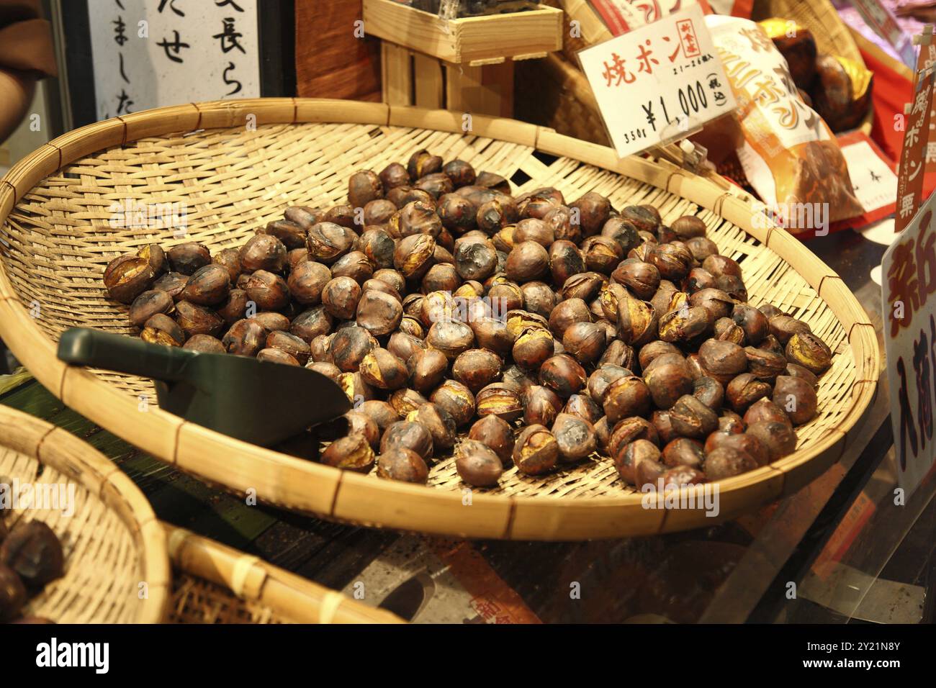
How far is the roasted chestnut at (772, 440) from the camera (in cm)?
55.5
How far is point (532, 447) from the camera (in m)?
0.560
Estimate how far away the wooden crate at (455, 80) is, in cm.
92.2
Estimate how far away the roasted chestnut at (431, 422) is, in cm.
58.6
